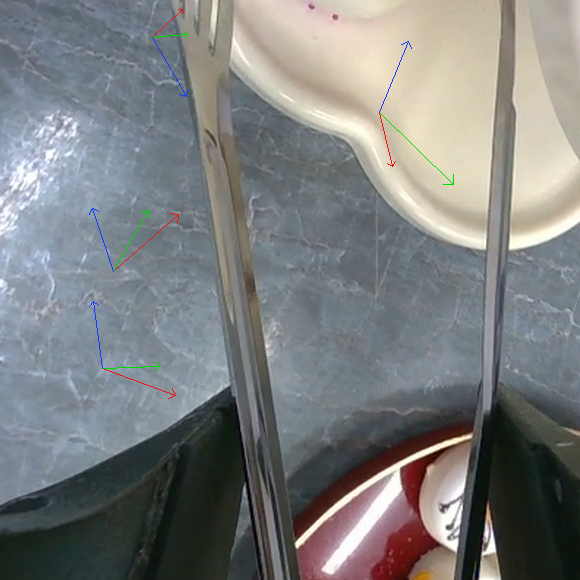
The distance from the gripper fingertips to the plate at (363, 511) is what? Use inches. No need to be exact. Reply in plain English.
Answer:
Close to 7 inches.
